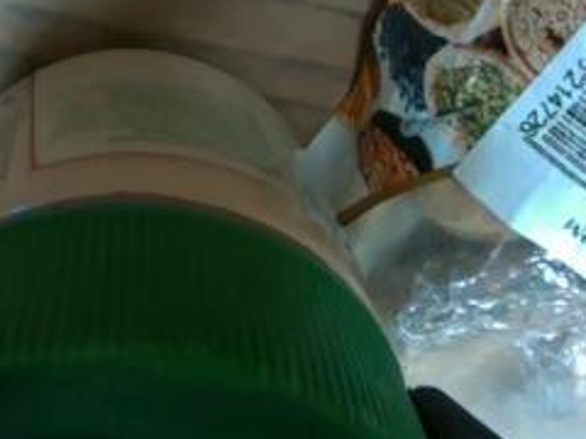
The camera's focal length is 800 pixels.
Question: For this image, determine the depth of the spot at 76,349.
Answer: Looks like 0.067 m.

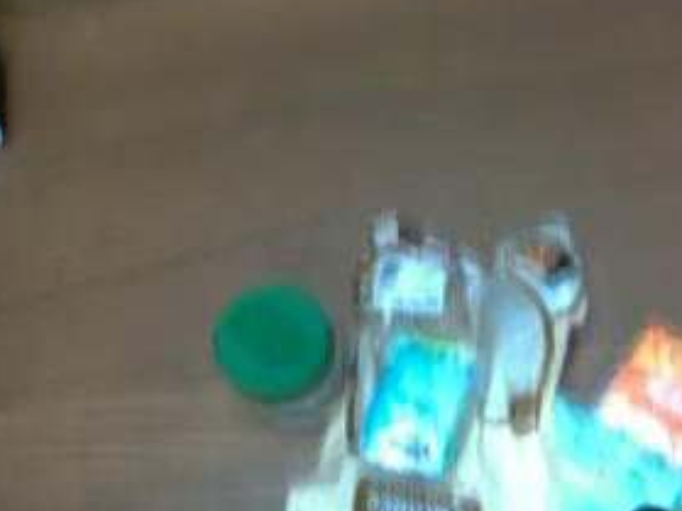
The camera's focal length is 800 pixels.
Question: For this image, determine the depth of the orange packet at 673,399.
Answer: Looks like 0.443 m.

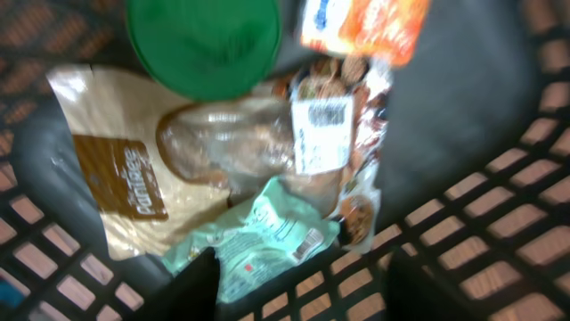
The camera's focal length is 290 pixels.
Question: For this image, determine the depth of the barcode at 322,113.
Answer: Looks like 0.195 m.

